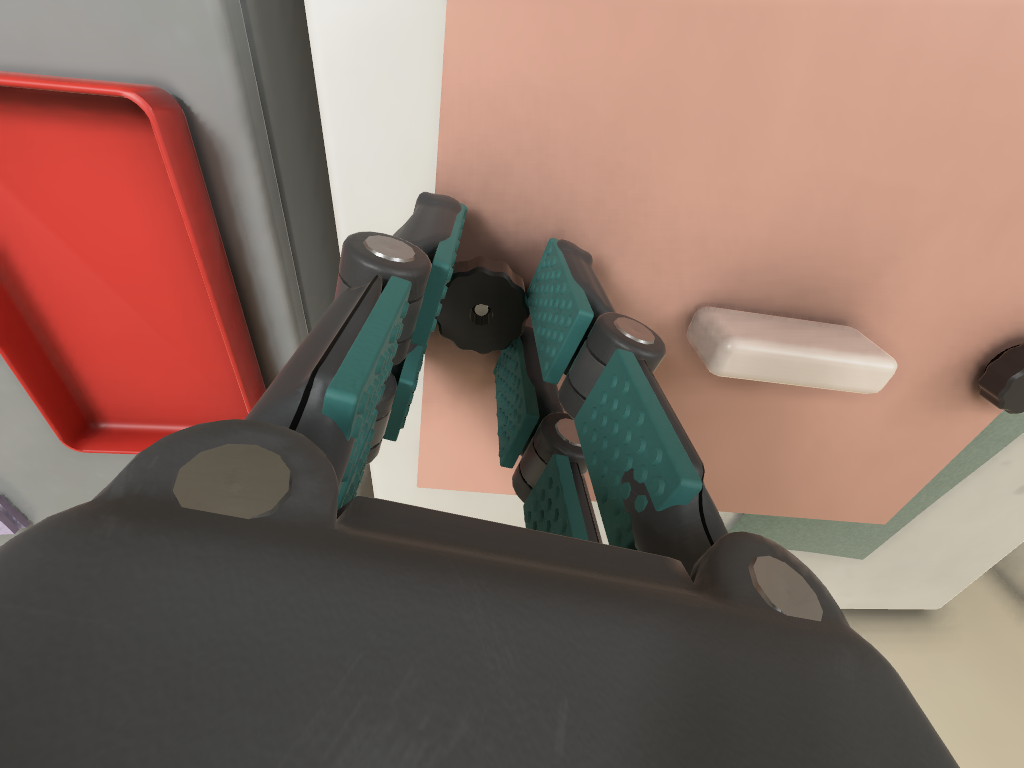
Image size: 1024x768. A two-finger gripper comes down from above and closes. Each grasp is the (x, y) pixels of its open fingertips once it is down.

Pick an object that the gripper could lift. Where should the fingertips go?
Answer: [[754, 387], [757, 268]]

